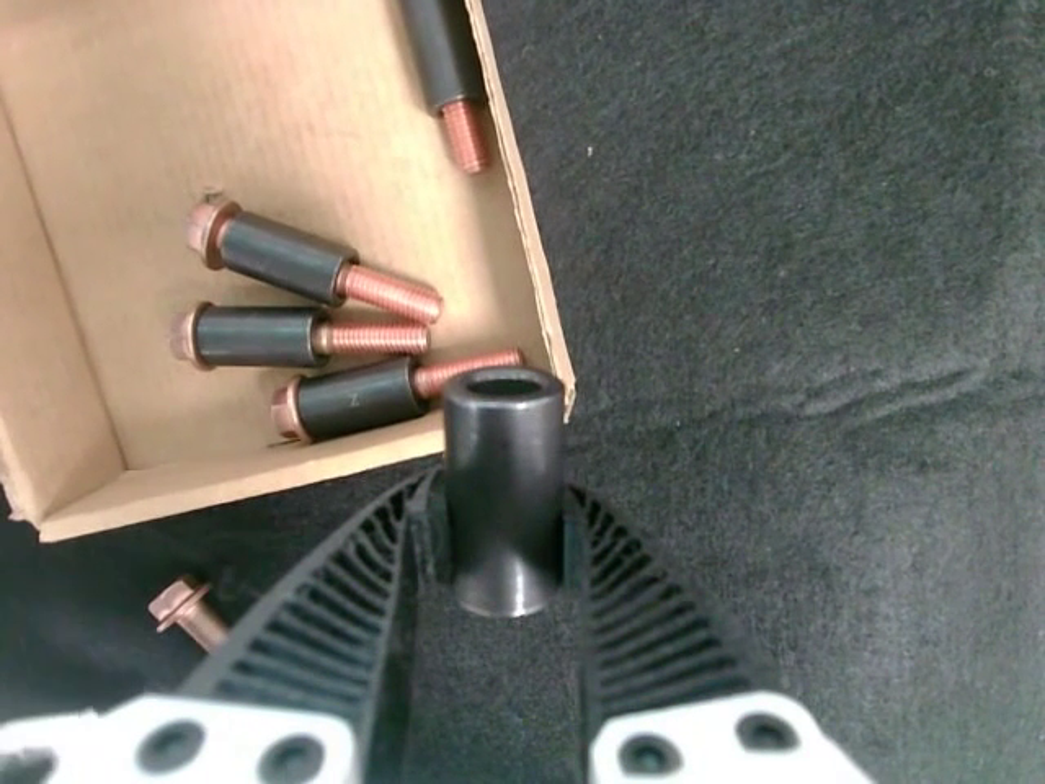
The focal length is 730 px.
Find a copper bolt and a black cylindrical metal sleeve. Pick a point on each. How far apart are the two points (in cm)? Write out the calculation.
Copper bolt: pixel (462, 121), depth: about 20.0 cm
Black cylindrical metal sleeve: pixel (502, 412), depth: about 11.4 cm
Offset across the image: about 7.8 cm
Depth offset = 20.0 - 11.4 = 8.6 cm
Straight-line distance = sqrt(offset across the image^2 + depth offset^2) = sqrt(7.8^2 + 8.6^2) = 11.6 cm
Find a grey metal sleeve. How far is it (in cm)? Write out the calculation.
Pixel: (299, 262)
Edge pixels: (220, 235), (336, 275)
Span in the image = sqrt((336 - 220)^2 + (275 - 235)^2) = 123 px
Real span: about 3.5 cm
Distance from the camera = focal length * real span / span in the image = 730 * 3.5 / 123 = 20.8 cm
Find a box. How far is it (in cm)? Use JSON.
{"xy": [147, 105], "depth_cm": 22.2}
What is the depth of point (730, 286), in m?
0.209
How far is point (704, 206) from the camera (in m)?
0.207
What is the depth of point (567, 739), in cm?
23.9
